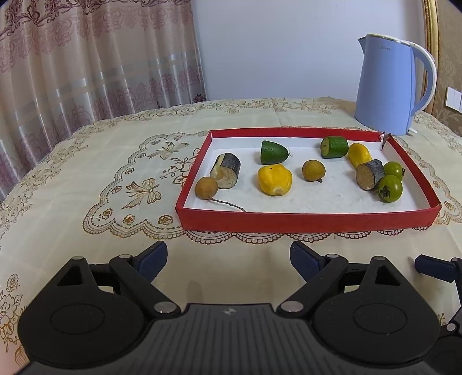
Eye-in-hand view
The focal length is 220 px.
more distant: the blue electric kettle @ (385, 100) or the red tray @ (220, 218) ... blue electric kettle
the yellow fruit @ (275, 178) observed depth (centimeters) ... 24.9
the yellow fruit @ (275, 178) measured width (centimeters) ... 4.3
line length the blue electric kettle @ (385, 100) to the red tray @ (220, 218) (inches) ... 17.6
